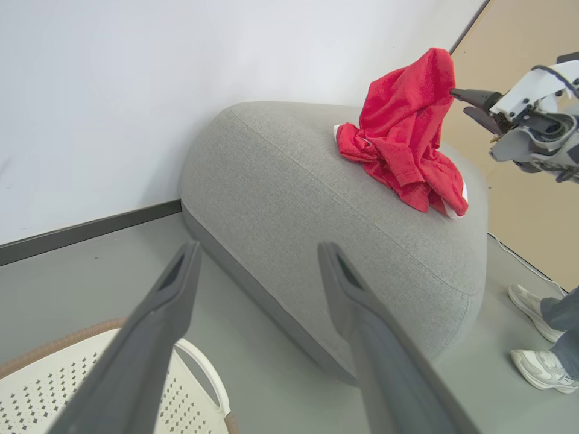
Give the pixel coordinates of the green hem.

The camera can't see the green hem from here.

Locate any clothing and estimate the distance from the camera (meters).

404,138, 0.446 metres

